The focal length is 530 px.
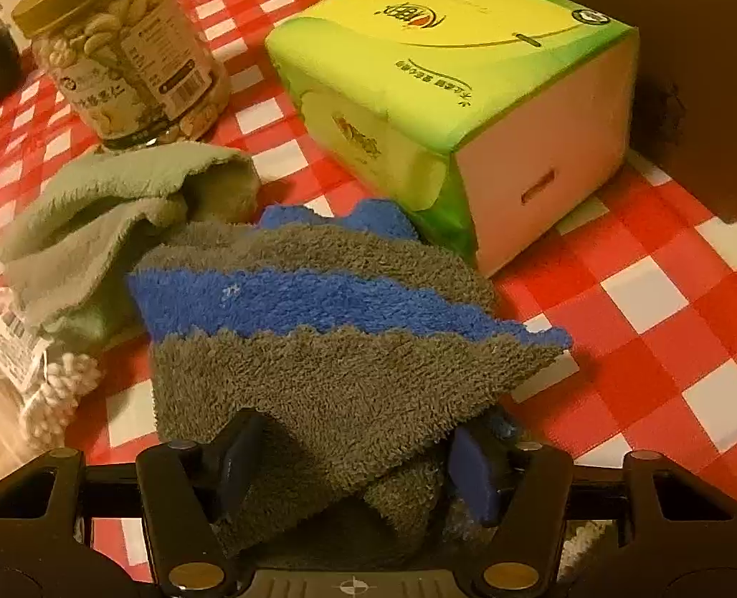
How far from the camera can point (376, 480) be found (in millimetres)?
126

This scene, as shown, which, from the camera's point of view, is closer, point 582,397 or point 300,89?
point 582,397

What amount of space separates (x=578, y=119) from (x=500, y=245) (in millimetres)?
55

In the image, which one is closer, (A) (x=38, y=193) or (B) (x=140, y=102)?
(B) (x=140, y=102)

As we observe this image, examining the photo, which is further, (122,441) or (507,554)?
(122,441)

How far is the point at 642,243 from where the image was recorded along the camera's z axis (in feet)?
0.659

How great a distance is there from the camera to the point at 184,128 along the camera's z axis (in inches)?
12.06

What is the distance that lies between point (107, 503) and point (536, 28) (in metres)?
0.184

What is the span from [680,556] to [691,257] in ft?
0.559

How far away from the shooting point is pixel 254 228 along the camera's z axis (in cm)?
21.2

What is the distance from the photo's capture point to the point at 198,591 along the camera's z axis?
54 millimetres

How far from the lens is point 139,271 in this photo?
0.691 feet

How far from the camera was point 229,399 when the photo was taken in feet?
0.485

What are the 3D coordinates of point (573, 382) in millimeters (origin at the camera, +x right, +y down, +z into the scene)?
(72, 30, 179)

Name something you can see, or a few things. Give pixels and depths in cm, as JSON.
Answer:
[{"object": "green tissue pack", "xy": [447, 85], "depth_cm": 15.5}, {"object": "brown box", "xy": [678, 34], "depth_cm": 15.8}, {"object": "green rag", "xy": [117, 221], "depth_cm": 21.8}]

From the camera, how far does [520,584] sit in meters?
0.056

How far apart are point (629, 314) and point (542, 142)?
0.241 feet

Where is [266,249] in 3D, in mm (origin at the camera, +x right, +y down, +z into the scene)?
(-37, -18, 193)
